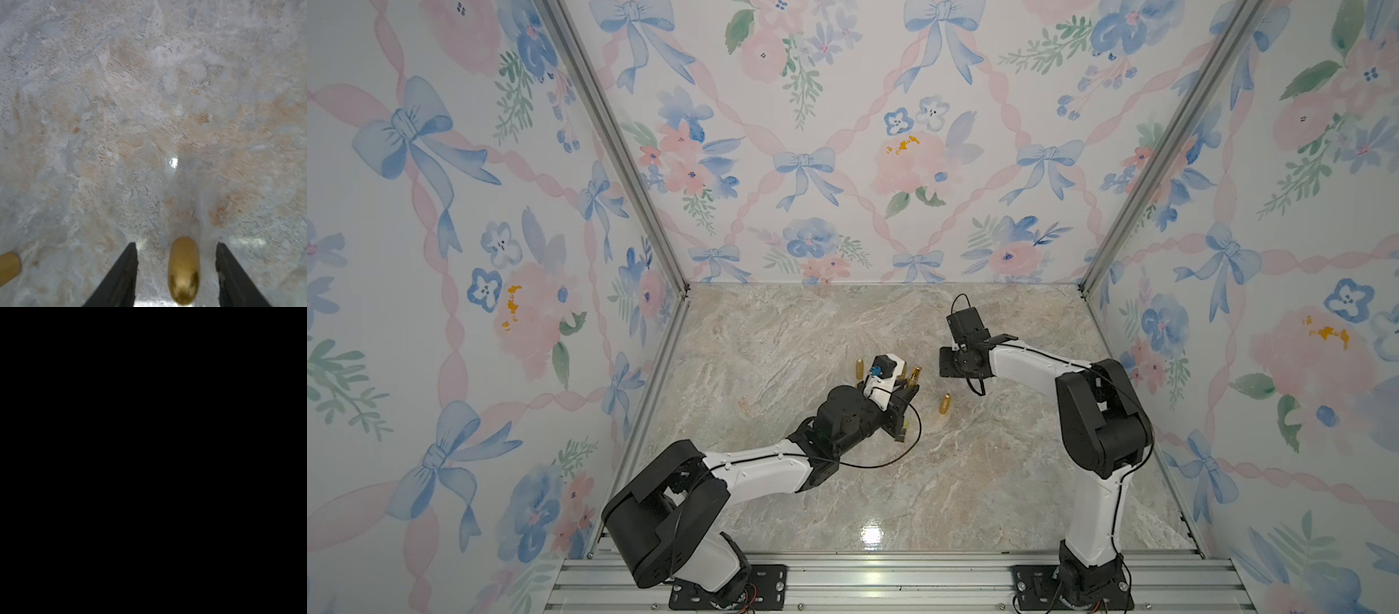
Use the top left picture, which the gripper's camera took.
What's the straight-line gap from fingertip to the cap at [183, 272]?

0.4 in

